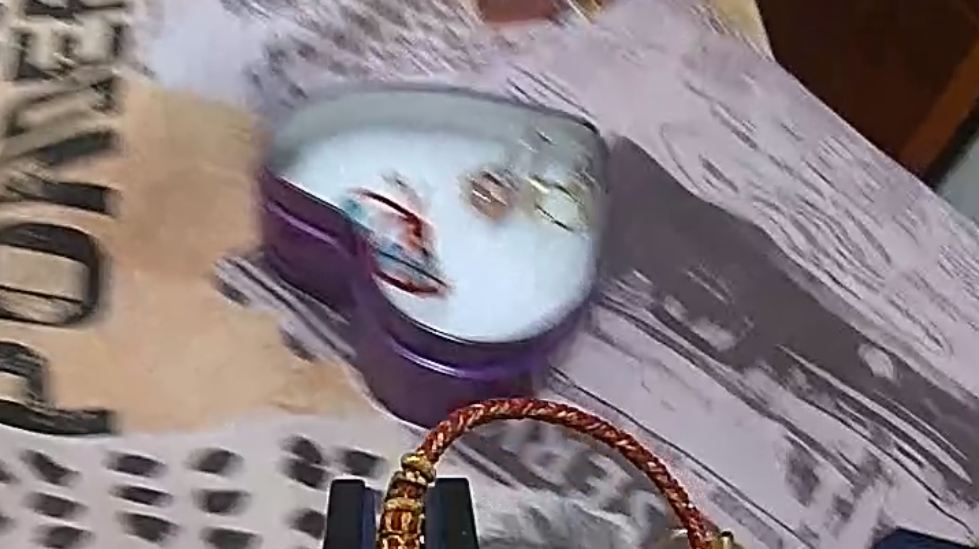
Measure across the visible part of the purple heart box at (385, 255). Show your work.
Real size ≈ 9.0 cm
Edges: (264, 255), (600, 255)
Size in pixels = 600 - 264 = 336 px
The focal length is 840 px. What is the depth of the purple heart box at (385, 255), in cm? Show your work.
Distance from the camera = focal length × real size / size in pixels = 840 × 9.0 / 336 = 22.5 cm
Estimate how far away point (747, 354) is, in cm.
23.6
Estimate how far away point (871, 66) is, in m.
1.686
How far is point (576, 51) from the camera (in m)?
0.334
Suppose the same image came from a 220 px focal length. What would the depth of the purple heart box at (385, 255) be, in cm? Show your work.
Distance from the camera = focal length × real size / size in pixels = 220 × 9.0 / 336 = 5.9 cm
